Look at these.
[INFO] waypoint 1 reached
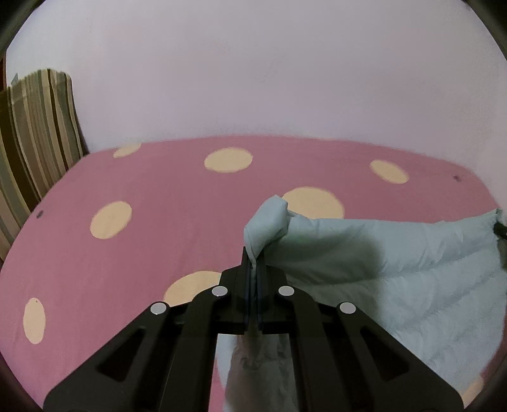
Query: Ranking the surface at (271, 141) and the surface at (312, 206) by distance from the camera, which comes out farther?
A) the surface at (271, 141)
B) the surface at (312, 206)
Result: A
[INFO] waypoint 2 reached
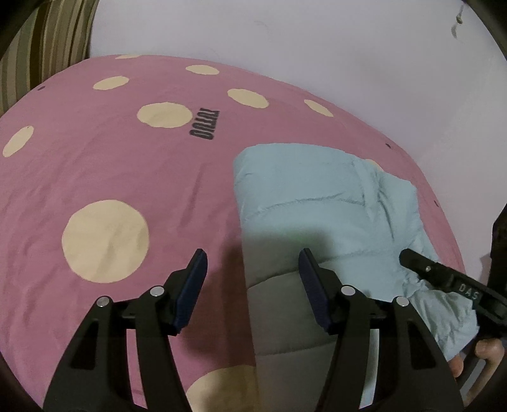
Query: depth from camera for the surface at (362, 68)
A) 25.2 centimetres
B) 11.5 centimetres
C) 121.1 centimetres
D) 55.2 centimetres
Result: D
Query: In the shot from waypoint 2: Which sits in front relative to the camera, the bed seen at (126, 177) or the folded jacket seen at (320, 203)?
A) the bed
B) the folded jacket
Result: B
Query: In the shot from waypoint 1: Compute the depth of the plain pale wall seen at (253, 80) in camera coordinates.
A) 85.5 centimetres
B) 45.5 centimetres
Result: B
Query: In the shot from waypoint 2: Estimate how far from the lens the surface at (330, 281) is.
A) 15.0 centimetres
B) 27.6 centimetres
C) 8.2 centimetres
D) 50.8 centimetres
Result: C
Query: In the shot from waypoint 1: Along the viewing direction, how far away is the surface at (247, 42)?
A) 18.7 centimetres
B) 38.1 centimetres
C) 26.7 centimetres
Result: B
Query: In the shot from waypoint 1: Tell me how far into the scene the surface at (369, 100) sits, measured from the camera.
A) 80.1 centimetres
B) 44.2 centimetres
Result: B
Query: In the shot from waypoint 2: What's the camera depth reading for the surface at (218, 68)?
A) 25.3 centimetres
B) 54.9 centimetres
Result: B
